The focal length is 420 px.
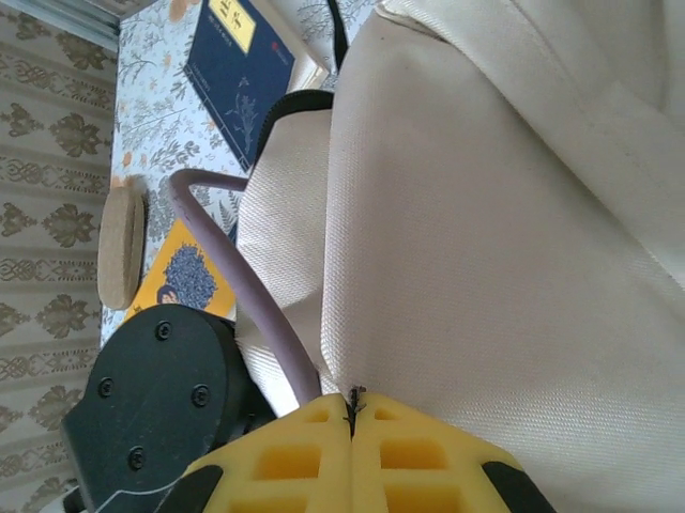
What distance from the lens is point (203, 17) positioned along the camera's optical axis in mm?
449

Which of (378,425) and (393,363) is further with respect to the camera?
(393,363)

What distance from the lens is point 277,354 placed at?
0.367ft

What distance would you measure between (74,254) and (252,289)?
0.66 metres

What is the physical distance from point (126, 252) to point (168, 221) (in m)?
0.07

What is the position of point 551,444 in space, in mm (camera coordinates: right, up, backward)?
(66, -60, -132)

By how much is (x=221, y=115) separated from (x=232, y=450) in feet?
1.45

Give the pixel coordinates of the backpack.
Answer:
[482,246]

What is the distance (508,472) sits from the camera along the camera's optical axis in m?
0.06

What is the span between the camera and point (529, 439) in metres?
0.13

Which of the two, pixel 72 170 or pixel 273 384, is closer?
pixel 273 384

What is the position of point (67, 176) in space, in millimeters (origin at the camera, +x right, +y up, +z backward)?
(-430, 123, -640)

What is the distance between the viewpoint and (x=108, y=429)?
12.7 centimetres

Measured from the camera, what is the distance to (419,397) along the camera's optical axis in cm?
11.8

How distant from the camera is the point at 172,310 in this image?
5.26 inches

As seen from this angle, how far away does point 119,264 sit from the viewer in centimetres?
52.6

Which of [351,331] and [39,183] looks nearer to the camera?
[351,331]

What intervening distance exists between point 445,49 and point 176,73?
0.45 meters
